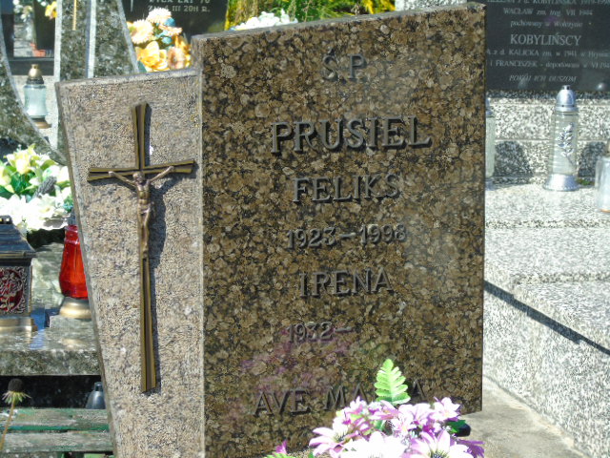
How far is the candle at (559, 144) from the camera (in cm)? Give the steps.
Endpoints: (563, 85), (561, 191)
Real size: about 26.9 cm
Size in the image = sqrt((563 - 561)^2 + (191 - 85)^2) = 106 px
Focal length: about 1900 px
Depth = focal length * real size / size in the image = 1900 * 26.9 / 106 = 482.2 cm
